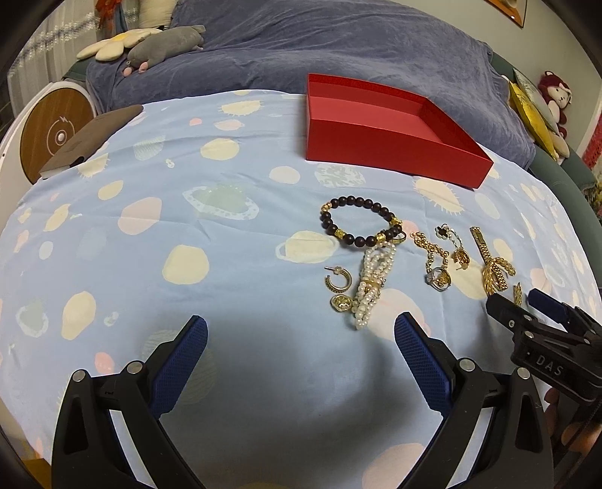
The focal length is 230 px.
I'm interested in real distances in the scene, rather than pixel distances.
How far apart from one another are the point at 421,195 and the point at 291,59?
2.543ft

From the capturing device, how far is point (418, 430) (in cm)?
9.6

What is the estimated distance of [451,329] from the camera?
138 millimetres

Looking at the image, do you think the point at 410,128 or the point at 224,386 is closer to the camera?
the point at 224,386

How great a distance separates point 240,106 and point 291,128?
110 millimetres

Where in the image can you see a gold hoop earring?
(337, 282)

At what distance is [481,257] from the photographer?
0.596ft

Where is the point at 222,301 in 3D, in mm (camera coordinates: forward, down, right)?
(136, 30, -49)

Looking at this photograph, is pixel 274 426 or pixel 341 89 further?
pixel 341 89

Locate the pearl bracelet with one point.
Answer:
[371, 286]

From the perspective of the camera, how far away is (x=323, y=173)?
0.721ft

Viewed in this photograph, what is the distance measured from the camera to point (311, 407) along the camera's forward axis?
0.347 ft

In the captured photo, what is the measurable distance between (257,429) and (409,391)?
90 millimetres

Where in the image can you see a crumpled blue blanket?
(339, 49)

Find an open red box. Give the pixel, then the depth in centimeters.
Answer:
(376, 151), 21.5 centimeters

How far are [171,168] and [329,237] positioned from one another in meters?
0.180

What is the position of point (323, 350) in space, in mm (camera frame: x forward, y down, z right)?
(125, 56, 12)

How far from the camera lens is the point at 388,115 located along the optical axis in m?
0.344

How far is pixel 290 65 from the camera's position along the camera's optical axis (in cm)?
61.7

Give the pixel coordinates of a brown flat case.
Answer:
(90, 139)

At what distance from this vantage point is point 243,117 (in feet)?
0.919

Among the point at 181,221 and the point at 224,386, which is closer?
the point at 224,386
